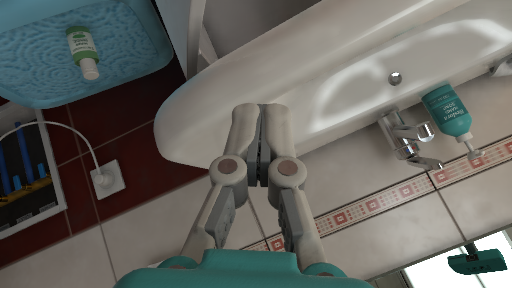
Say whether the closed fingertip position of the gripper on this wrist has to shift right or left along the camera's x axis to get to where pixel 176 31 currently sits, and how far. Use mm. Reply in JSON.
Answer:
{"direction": "left", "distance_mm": 100}

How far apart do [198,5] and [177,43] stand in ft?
0.344

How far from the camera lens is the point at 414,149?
564mm

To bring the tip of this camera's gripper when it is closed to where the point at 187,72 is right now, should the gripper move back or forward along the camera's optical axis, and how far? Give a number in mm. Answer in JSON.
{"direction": "forward", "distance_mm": 256}

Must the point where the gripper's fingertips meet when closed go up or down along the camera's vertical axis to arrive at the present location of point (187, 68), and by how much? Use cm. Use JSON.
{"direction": "up", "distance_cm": 9.2}

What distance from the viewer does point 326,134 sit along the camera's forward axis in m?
0.575

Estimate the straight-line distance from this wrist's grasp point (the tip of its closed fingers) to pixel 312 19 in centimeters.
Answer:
14.9

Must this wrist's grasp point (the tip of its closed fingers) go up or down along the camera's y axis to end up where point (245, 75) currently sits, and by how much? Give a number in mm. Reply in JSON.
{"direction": "up", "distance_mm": 51}

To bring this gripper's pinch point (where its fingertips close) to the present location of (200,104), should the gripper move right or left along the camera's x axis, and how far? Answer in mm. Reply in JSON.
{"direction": "left", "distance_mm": 49}

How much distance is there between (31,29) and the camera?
0.463m

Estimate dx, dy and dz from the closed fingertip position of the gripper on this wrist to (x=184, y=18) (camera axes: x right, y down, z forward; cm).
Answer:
(-7.7, -12.7, 18.0)

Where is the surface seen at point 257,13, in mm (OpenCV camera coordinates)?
(4, -349, 765)

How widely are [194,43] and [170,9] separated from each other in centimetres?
6.0

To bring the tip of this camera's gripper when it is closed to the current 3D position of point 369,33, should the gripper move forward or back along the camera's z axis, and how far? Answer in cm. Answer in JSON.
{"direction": "forward", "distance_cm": 9.0}

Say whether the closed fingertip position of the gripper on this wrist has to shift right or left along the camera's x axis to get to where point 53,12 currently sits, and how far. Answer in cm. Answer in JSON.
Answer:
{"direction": "left", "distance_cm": 31.9}

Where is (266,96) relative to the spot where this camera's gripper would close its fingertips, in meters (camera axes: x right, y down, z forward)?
(0.006, -0.034, 0.114)

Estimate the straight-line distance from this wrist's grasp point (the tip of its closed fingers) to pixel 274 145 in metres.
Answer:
0.019

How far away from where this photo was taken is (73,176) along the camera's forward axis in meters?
0.797

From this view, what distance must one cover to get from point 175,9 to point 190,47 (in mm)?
43

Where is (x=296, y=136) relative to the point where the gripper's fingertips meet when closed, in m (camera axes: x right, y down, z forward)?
(0.076, -0.010, 0.428)
